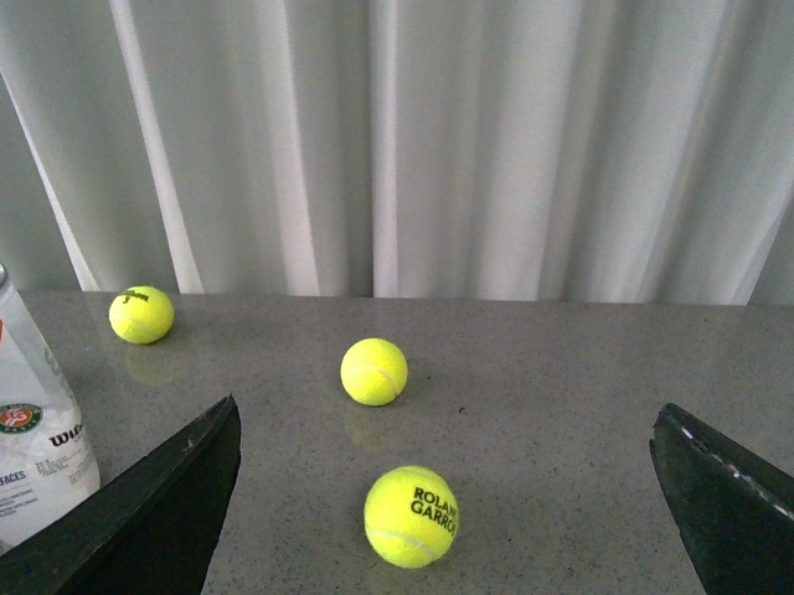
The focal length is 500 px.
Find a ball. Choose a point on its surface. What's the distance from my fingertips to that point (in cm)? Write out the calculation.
Where the fingertips would meet: at (436, 414), depth ~ 10.0 cm
Ball: at (412, 507), depth ~ 33.5 cm
Ahead = object depth - fingertip depth = 33.5 - 10.0 = 23.5 cm
Right of the fingertips ~ 0.2 cm
Down from the fingertips ~ 11.6 cm
Total distance = sqrt(ahead**2 + right**2 + down**2) = sqrt(23.5**2 + 0.2**2 + 11.6**2) = 26.2 cm
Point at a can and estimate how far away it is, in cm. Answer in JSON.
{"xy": [47, 461], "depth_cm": 33.8}
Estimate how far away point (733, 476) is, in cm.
7.7
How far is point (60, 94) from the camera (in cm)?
57.5
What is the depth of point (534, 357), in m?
0.591
